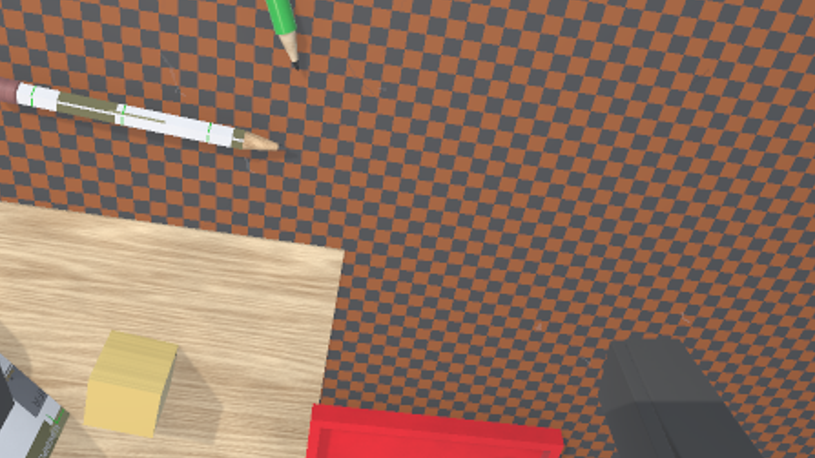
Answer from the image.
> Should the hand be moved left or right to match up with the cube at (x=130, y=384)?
left
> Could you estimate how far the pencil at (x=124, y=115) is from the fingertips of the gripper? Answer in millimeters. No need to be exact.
242 mm
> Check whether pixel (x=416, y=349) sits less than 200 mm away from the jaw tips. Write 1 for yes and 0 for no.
0
